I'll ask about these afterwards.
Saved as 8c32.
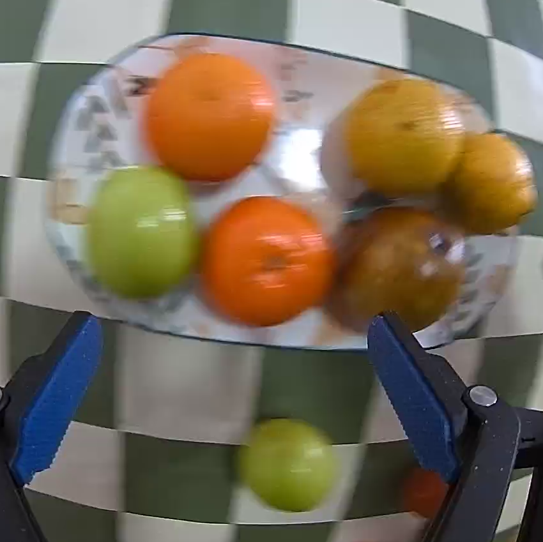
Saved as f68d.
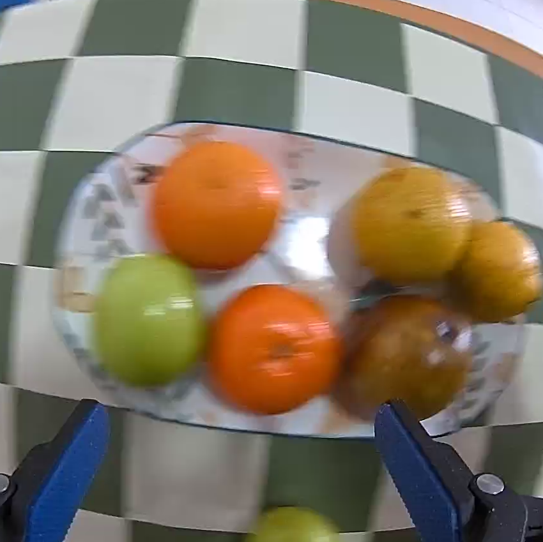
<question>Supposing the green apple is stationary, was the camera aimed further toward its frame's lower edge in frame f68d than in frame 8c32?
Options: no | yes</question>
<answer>no</answer>
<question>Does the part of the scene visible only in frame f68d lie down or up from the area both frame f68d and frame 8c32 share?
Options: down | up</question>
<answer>up</answer>
